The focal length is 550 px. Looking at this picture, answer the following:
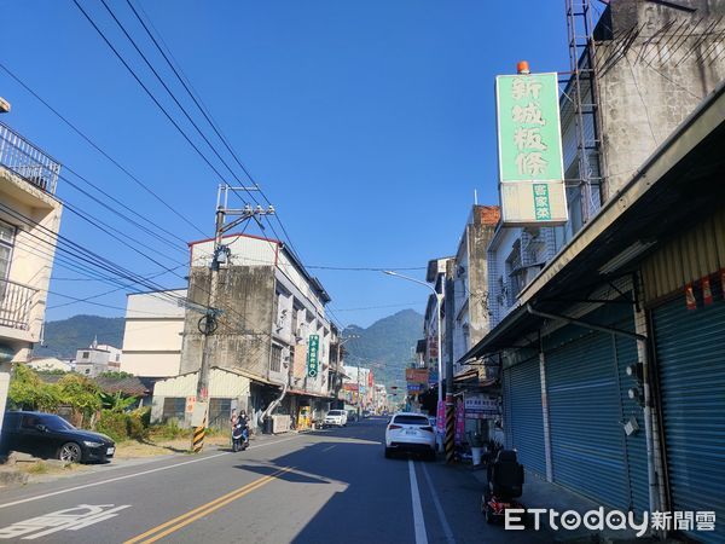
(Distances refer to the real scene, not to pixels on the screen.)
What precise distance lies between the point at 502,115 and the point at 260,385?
30.9 m

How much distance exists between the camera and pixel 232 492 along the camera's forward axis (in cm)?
1081

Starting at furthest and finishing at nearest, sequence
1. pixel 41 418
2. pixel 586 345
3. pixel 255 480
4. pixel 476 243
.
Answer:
pixel 476 243, pixel 41 418, pixel 255 480, pixel 586 345

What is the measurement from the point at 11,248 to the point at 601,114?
1581 centimetres

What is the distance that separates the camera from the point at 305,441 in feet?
93.9

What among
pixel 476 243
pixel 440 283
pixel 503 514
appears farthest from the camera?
pixel 440 283

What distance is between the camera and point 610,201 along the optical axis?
585cm

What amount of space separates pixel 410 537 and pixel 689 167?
576cm

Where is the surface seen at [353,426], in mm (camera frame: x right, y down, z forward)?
(-931, 15829, 56906)

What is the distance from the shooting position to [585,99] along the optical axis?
1403cm

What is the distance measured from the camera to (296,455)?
19.9m

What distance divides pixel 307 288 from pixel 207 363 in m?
36.1

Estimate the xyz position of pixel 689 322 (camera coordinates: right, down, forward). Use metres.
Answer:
(4.06, 0.62, 6.88)

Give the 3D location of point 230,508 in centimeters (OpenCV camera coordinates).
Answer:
(-219, 390, 915)

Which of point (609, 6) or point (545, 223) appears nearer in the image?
point (545, 223)

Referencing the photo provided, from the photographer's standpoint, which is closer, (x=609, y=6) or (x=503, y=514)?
(x=503, y=514)

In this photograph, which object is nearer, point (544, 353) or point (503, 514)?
point (503, 514)

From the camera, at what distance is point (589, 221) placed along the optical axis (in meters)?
6.50

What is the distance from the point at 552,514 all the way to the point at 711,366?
13.8 feet

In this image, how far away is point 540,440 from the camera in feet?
46.0

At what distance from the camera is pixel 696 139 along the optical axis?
4.24 metres

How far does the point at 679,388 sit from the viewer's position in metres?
7.12

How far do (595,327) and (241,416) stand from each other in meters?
17.1
